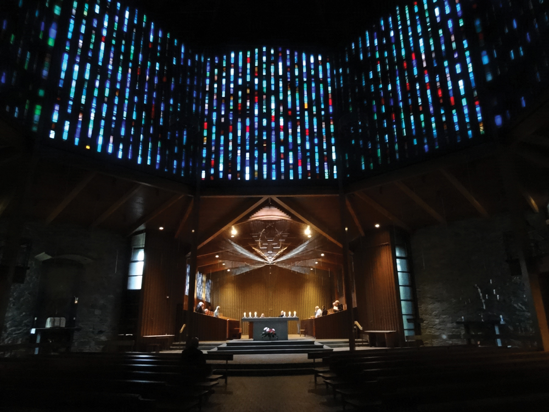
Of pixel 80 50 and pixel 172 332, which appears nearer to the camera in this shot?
pixel 80 50

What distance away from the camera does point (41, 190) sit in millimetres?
9859

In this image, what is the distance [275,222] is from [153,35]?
7683mm

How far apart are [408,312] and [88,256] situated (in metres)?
11.3

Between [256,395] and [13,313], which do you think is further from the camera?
[13,313]

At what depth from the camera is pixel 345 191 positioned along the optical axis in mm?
11422

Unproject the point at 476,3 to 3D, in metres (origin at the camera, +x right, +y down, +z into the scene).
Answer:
(5.48, -5.50, 9.70)

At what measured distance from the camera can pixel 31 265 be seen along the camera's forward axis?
1073cm

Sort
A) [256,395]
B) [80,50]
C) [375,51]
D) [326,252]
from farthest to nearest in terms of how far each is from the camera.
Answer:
[326,252], [375,51], [80,50], [256,395]

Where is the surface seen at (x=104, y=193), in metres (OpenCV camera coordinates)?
(-5.07, -0.37, 10.65)

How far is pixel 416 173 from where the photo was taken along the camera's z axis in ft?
32.4

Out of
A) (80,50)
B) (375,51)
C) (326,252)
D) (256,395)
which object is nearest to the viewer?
(256,395)

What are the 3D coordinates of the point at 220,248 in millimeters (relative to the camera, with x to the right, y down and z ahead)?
(-2276, 1809, 15172)

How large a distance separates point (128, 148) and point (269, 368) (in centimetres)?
714

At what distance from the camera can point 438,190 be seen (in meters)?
10.9

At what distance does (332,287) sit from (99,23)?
16379 millimetres

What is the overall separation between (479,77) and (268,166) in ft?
20.9

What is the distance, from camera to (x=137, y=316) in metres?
12.2

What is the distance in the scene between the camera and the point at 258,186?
11.4m

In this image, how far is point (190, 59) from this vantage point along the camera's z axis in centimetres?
1267

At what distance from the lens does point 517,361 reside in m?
4.75

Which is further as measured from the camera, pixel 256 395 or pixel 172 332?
pixel 172 332

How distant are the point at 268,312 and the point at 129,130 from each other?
1383cm
